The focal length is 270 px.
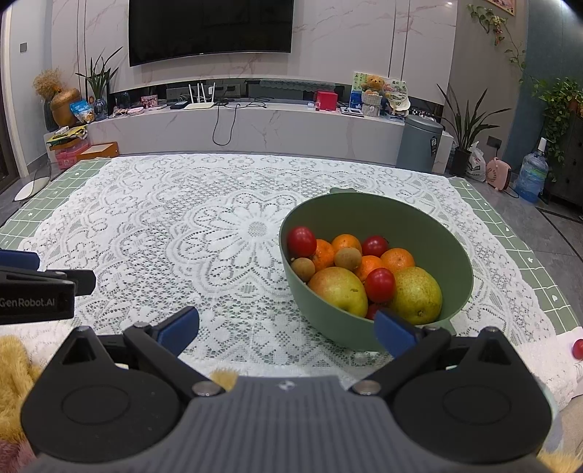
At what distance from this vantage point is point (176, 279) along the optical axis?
307 millimetres

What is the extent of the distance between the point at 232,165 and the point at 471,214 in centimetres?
53.0

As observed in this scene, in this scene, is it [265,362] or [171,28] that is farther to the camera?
[171,28]

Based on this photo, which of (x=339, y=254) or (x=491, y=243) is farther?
(x=491, y=243)

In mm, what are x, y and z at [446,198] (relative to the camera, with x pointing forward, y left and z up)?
(526, -352, 103)

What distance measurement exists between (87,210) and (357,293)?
491 mm

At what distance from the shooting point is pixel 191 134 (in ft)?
5.522

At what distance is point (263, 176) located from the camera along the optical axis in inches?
21.02

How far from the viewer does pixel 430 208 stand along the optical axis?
0.477 m

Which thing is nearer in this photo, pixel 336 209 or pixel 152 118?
pixel 336 209

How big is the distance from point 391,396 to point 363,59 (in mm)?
2038

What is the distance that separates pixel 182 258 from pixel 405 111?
187.9cm

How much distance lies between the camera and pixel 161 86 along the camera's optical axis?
1717mm

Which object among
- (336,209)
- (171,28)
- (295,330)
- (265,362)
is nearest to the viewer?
(265,362)

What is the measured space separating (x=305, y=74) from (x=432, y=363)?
1989 millimetres

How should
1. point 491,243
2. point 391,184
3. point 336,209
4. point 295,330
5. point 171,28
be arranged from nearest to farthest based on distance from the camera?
point 295,330, point 336,209, point 491,243, point 391,184, point 171,28

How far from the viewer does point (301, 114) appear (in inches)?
62.61

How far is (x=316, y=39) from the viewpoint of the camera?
144.9cm

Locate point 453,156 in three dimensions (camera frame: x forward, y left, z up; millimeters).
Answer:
(1699, -1248, 666)

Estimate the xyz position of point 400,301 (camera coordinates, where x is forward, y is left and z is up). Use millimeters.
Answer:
(236, -105, -53)

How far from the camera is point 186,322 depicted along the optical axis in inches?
4.56

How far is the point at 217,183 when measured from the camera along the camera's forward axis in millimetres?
505

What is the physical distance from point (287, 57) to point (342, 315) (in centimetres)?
191.1
